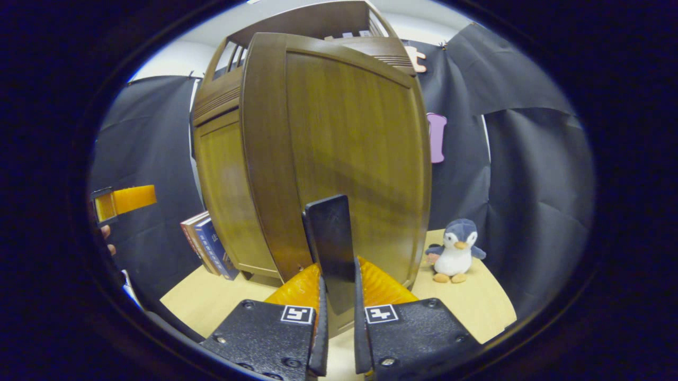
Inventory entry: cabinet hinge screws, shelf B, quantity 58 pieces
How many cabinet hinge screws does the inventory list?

58 pieces

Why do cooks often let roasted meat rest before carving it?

Resting helps the meat hold on to its juices when it is cut.

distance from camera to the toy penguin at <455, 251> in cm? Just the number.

38

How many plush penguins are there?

Just one

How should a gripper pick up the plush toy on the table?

Squeeze it gently around its soft body and lift it slowly.

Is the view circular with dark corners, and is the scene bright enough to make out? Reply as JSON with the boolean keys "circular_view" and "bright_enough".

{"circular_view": true, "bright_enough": true}

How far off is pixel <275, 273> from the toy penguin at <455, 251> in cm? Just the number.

53

